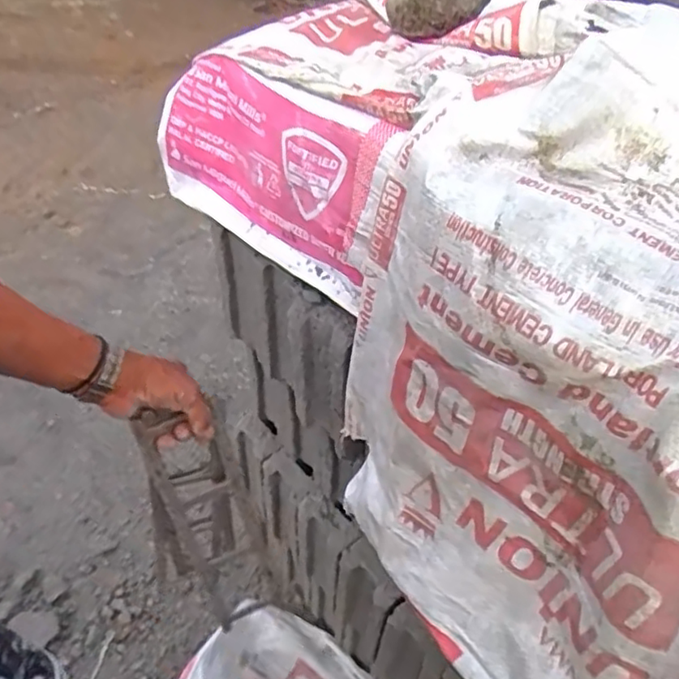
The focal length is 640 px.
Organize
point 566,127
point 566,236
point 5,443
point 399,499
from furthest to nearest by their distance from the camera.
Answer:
point 5,443 > point 399,499 > point 566,127 > point 566,236

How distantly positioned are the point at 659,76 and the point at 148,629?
1288 mm

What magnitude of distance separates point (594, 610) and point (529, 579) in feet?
0.241

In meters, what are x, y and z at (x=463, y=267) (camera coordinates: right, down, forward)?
(0.088, -0.051, 0.451)

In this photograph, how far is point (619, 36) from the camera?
0.473m

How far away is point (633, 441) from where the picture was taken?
15.57 inches

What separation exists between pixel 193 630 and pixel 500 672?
3.010ft

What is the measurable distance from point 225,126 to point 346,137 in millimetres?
211

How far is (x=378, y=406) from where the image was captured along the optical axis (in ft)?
2.003

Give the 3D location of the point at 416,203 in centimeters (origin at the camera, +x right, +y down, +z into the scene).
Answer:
(5.9, -10.4, 48.3)

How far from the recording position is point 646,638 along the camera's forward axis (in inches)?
16.11

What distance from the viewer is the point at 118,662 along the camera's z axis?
4.076 ft

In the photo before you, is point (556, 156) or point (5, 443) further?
point (5, 443)

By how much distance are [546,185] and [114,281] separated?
2.148 meters

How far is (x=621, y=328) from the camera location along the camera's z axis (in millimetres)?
389

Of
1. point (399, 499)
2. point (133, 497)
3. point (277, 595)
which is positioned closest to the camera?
point (399, 499)

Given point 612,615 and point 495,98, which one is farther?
point 495,98

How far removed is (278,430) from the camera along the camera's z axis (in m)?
1.041

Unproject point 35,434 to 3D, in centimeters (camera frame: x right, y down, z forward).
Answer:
(-80.1, 25.0, 171.0)

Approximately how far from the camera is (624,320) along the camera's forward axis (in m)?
0.388

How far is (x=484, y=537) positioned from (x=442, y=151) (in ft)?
1.031

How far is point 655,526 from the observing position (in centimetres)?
37.7

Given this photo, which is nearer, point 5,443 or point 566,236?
point 566,236
